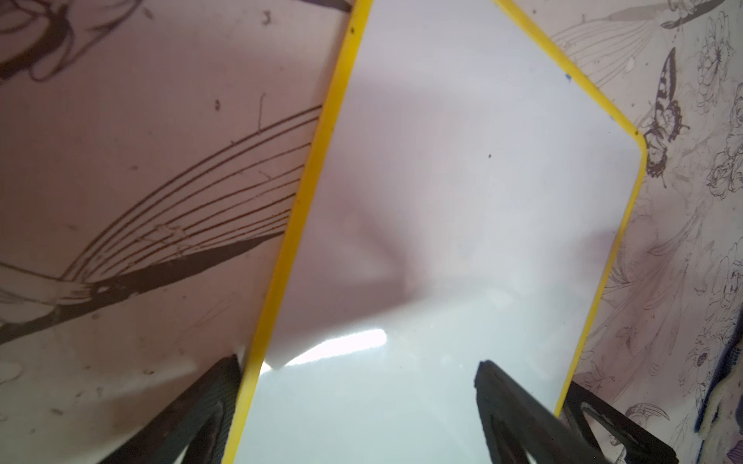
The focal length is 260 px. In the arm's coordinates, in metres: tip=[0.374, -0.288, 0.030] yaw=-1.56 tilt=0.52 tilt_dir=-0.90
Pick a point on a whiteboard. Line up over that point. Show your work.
Whiteboard: pixel (478, 181)
Going straight down, the gripper lands at: (343, 349)
Offset right in the picture ≈ 0.065 m
Offset up in the picture ≈ 0.065 m
Picture right, in the arm's axes = (cos(yaw), sin(yaw)) = (cos(-1.56), sin(-1.56)) = (0.011, -1.000)
Picture up, in the arm's axes = (-sin(yaw), cos(yaw)) = (1.000, 0.011)
Move = offset right · picture right + offset up · picture up = 0.065 · (0.011, -1.000) + 0.065 · (1.000, 0.011) = (0.066, -0.064) m
New position = tip + move = (0.374, -0.288) + (0.066, -0.064) = (0.440, -0.352) m
Length of the move = √(0.066² + (-0.064)²) = 0.092 m
Lined up already (within 0.02 m)? 0.092 ≥ 0.02, so no
